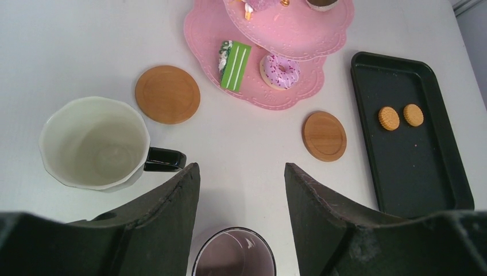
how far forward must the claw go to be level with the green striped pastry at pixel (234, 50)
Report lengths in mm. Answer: Roughly 250 millimeters.
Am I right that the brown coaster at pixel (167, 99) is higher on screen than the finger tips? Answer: Yep.
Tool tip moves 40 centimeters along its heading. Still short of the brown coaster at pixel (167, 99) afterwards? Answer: Nope
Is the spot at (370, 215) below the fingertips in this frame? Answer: Yep.
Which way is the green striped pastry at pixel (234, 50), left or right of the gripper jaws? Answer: I'd say left.
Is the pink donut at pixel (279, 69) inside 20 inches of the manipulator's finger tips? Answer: Yep
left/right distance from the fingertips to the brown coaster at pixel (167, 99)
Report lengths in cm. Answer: About 10.8 centimeters to the left.
